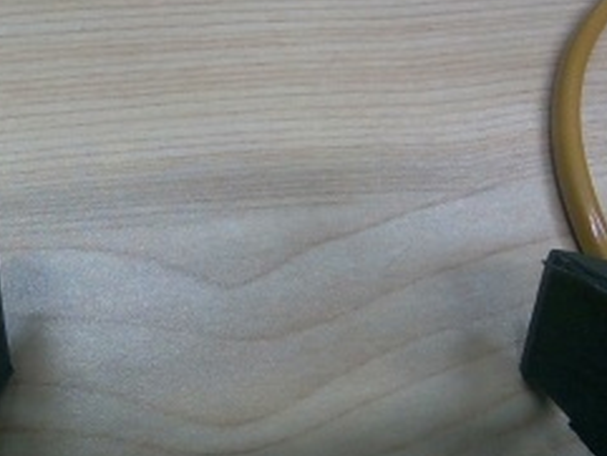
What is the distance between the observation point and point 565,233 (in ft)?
0.53

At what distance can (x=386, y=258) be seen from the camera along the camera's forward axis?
0.14 m

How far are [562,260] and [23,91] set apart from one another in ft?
0.42

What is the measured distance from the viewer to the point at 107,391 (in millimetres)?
118

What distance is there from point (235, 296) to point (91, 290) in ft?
0.11

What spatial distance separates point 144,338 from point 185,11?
0.09 meters

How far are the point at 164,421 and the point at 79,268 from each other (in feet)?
0.14

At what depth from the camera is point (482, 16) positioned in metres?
0.18

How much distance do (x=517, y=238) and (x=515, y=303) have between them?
18mm

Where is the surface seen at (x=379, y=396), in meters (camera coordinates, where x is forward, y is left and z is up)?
(0.132, -0.017, -0.040)

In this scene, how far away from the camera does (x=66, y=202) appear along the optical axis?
127 millimetres

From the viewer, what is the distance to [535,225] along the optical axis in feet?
0.52

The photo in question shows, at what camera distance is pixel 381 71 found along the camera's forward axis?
0.529ft

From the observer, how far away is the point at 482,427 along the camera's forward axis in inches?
5.35

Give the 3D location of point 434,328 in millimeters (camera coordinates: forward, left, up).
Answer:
(141, -32, -25)

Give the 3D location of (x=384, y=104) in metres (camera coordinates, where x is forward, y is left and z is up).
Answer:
(0.157, -0.021, 0.034)

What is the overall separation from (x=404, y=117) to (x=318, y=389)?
0.254ft

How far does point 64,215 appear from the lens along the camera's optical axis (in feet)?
0.41
